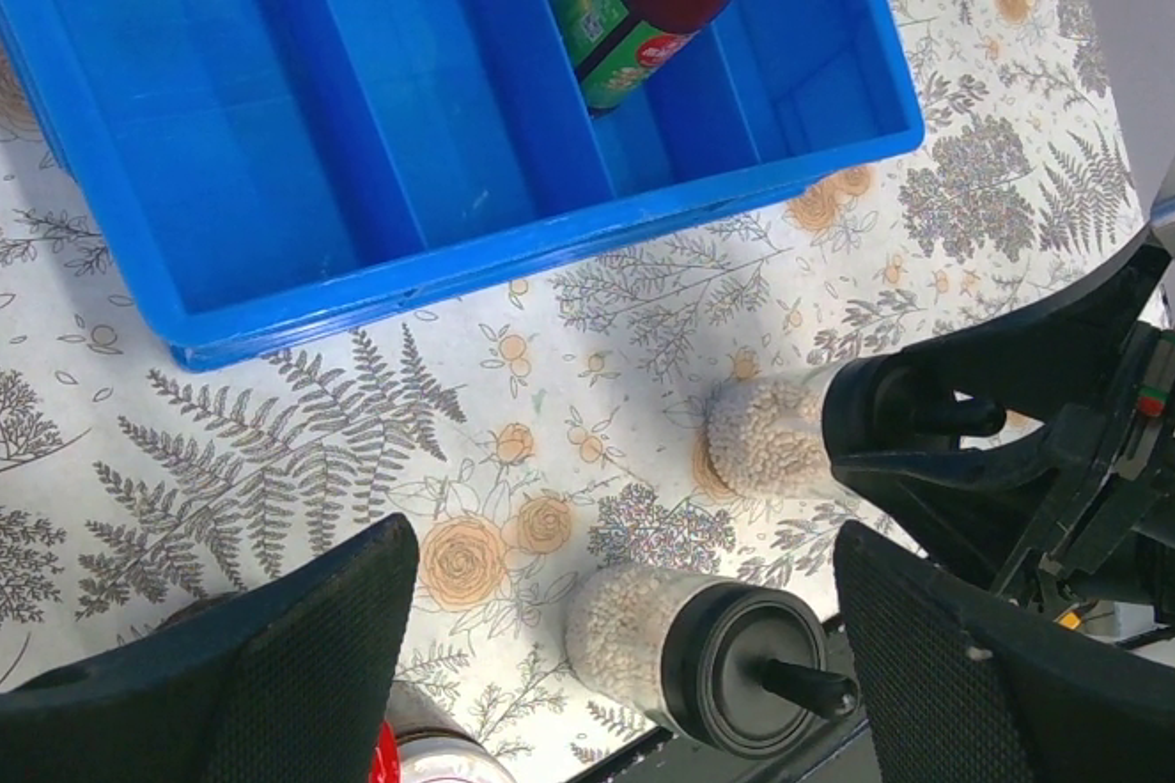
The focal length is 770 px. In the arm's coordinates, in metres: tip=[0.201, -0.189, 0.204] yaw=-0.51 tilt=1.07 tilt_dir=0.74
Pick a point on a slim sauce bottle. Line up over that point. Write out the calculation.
Slim sauce bottle: at (626, 36)
Where the gripper would land: (395, 521)
Offset right in the picture ≈ 0.064 m
Offset up in the picture ≈ 0.193 m
Picture right, in the arm's axes = (cos(yaw), sin(yaw)) = (cos(-0.51), sin(-0.51)) = (0.873, -0.488)
Picture up, in the arm's axes = (-sin(yaw), cos(yaw)) = (0.488, 0.873)
Move = offset right * picture right + offset up * picture up = 0.064 * (0.873, -0.488) + 0.193 * (0.488, 0.873) = (0.150, 0.137) m
Target = tip + move = (0.201, -0.189) + (0.150, 0.137) = (0.351, -0.052) m
Length of the move = sqrt(0.150^2 + 0.137^2) = 0.203 m
Lined up before the move (within 0.02 m)? 0.203 >= 0.02, so no
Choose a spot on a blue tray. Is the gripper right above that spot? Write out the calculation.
Blue tray: at (339, 158)
Where the gripper would land: (395, 521)
Offset right in the picture ≈ -0.032 m
Offset up in the picture ≈ 0.145 m
Picture right, in the arm's axes = (cos(yaw), sin(yaw)) = (cos(-0.51), sin(-0.51)) = (0.873, -0.488)
Picture up, in the arm's axes = (-sin(yaw), cos(yaw)) = (0.488, 0.873)
Move = offset right * picture right + offset up * picture up = -0.032 * (0.873, -0.488) + 0.145 * (0.488, 0.873) = (0.043, 0.142) m
Target = tip + move = (0.201, -0.189) + (0.043, 0.142) = (0.244, -0.047) m
Length of the move = sqrt(0.043^2 + 0.142^2) = 0.148 m
Lined up (within 0.02 m)? 0.148 >= 0.02, so no
